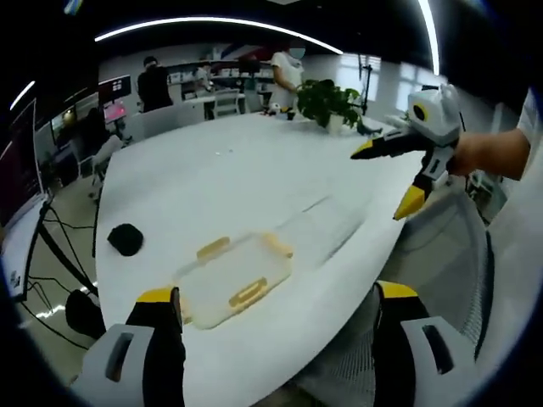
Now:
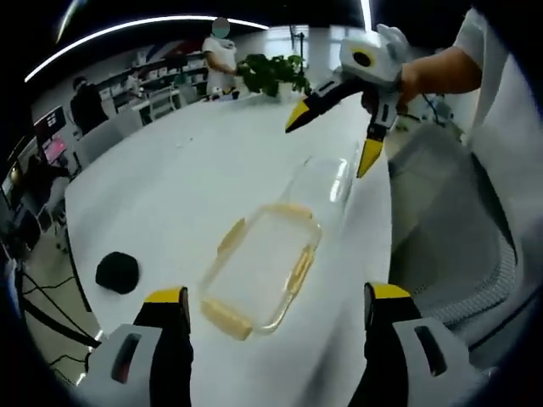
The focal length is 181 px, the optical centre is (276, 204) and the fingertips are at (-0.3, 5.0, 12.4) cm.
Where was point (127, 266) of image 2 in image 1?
[134, 237]
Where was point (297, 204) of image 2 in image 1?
[282, 241]
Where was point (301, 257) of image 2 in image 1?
[252, 285]
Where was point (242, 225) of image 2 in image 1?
[225, 242]
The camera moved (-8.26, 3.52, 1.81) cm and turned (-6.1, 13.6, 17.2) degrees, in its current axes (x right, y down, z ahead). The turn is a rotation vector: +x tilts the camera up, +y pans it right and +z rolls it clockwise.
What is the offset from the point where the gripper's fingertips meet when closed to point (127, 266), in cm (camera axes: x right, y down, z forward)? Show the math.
In image 1: (134, 237)
Lens distortion: too large to triangulate
Depth by eye ~ 18.4 cm
Right of the camera ~ -21.7 cm
Down from the camera ~ 9.1 cm
From the fingertips = (right, down, depth) - fingertips = (-21.7, 9.1, 18.4) - (-0.3, 5.0, 12.4) = (-21.4, 4.1, 6.0) cm
Between the fingers? no
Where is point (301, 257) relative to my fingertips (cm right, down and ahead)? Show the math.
In image 1: (252, 285)
Lens distortion: small
With the camera's turn undone = (252, 285) rotated by (6.1, -13.6, -17.2) degrees = (232, 276)
Parallax in x = 232 - 301 = -69 px
Pixels from centre = 232 - 276 = -44 px
Depth = (focal length * move right - pixels from centre * move ahead) / parallax = (181 * (-8.26) - (-44) * 1.81) / (-69) = (-1495.06 - (-79.64)) / (-69) = -1415.42 / (-69) = 20.5 cm
Right of the camera ~ 3.0 cm
Down from the camera ~ 6.3 cm
From the fingertips = (right, down, depth) - fingertips = (3.0, 6.3, 20.5) - (-0.3, 5.0, 12.4) = (3.3, 1.3, 8.1) cm
Between the fingers? no
